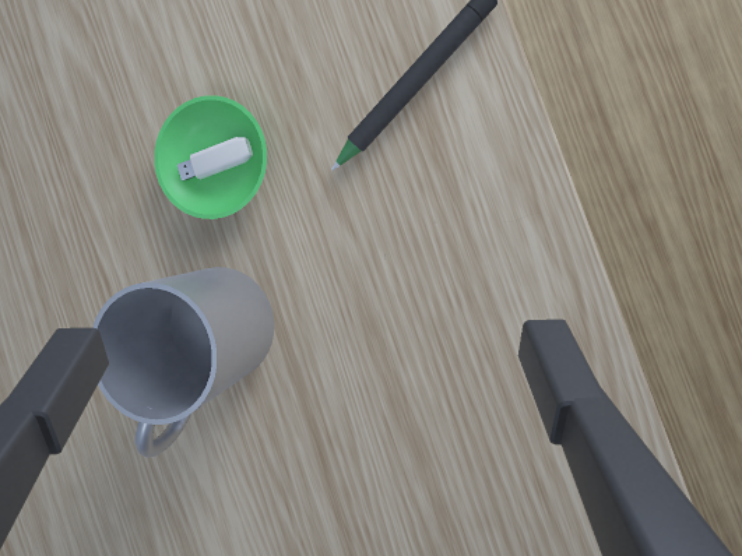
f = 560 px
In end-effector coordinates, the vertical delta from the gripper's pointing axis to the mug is 19.0 cm down.
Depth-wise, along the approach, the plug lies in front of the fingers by 26.2 cm.
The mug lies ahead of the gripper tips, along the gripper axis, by 21.9 cm.
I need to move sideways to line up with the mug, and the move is 11.8 cm to the left.
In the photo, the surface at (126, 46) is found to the left of the gripper.
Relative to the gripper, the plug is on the left.
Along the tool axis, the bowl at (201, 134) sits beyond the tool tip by 28.3 cm.
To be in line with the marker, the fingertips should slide 4.9 cm to the right.
